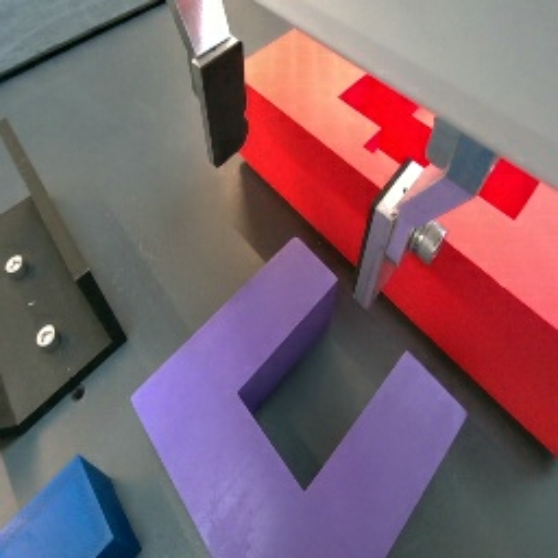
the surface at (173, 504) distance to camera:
0.152 m
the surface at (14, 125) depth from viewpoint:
0.283 m
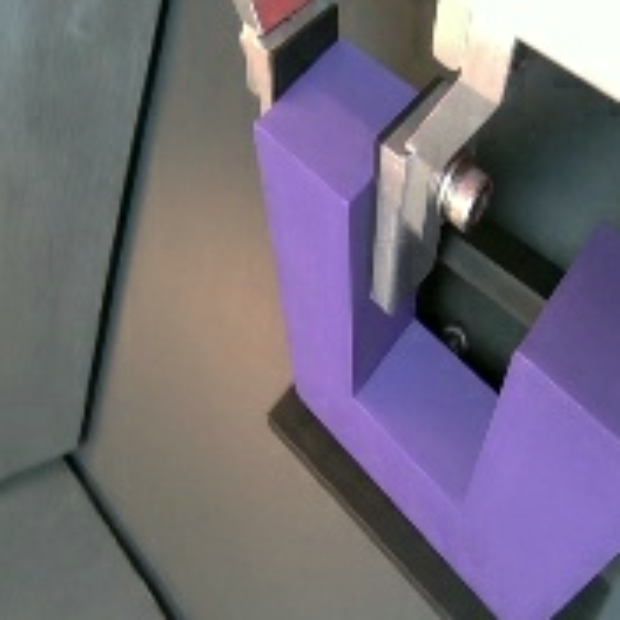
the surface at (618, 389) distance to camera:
0.092 m
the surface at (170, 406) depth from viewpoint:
0.306 m
